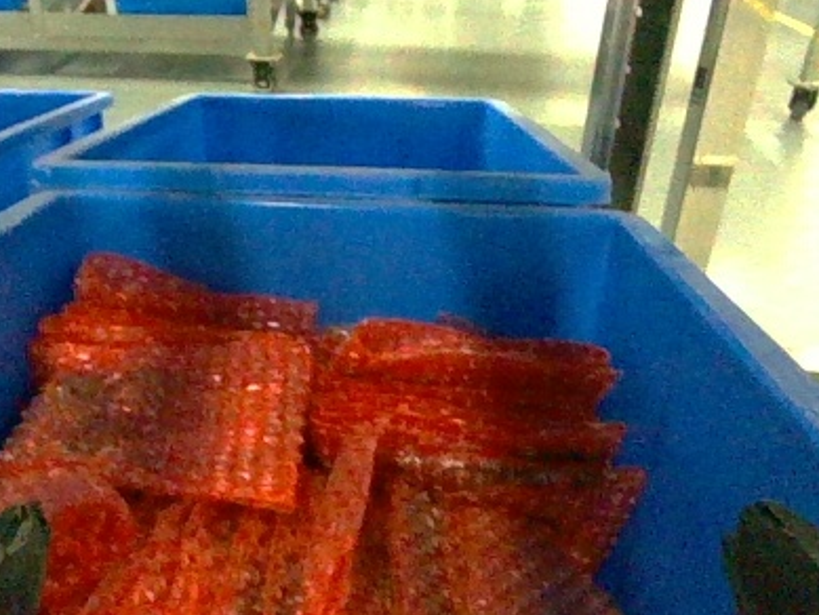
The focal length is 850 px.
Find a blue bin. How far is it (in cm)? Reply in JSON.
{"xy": [306, 148], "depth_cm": 94.9}
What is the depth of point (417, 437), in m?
0.40
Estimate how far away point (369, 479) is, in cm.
35.1
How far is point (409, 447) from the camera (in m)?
0.39
